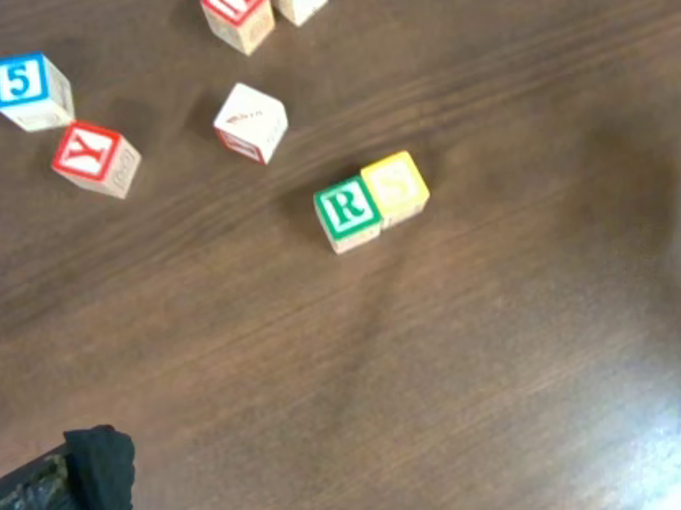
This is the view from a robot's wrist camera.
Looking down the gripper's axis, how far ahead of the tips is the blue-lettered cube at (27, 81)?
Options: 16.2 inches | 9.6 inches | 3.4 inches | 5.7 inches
9.6 inches
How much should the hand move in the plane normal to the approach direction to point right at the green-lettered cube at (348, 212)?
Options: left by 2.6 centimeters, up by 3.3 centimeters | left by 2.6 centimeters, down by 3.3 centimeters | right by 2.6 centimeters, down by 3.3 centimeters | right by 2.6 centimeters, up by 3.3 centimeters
left by 2.6 centimeters, down by 3.3 centimeters
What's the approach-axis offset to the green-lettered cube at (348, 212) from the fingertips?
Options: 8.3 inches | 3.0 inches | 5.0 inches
8.3 inches
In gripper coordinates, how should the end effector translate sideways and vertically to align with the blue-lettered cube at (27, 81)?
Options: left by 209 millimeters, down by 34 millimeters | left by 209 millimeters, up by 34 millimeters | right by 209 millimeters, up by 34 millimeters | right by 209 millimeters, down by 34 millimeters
left by 209 millimeters, up by 34 millimeters
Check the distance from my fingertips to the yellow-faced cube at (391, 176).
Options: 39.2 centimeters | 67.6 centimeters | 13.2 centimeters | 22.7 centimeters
22.7 centimeters
